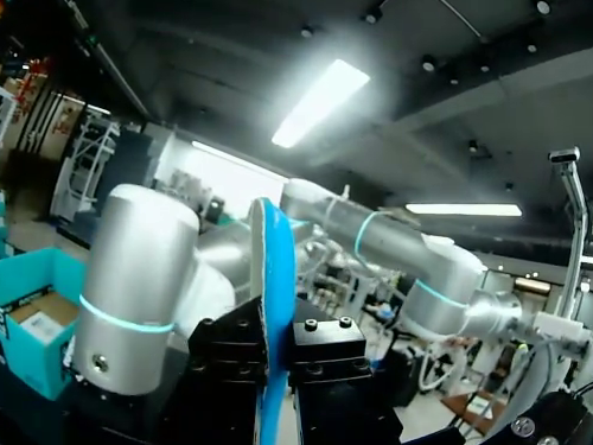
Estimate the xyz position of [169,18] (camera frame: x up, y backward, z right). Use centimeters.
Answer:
(228.6, -183.2, -138.6)

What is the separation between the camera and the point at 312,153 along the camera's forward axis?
432.9 centimetres

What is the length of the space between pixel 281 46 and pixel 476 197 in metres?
3.54

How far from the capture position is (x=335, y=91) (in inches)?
73.53

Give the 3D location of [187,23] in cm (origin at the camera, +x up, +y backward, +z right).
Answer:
(219.4, -191.6, -115.4)

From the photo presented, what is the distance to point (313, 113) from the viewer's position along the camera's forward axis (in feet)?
7.50

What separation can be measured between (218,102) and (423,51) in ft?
10.41

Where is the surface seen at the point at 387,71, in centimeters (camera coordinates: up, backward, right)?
(145.6, -203.1, 92.6)

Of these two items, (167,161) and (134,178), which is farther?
(167,161)

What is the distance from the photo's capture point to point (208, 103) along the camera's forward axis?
3.74 metres

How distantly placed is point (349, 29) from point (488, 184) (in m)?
2.94

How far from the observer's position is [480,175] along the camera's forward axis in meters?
2.90

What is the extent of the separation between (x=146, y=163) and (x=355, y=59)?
211.5 centimetres

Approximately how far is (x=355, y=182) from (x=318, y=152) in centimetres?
114.0

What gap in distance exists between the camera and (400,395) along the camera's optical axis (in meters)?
1.70

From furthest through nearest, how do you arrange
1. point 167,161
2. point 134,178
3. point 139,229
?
point 167,161, point 134,178, point 139,229

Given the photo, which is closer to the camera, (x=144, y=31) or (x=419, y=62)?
(x=419, y=62)

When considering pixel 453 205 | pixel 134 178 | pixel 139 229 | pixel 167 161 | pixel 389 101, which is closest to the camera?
pixel 139 229

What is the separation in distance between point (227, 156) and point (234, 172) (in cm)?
35.3

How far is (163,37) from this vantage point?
7.140ft

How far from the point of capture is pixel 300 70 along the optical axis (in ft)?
7.90

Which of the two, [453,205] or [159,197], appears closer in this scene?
[159,197]

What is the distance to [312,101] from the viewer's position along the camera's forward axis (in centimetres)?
210.1
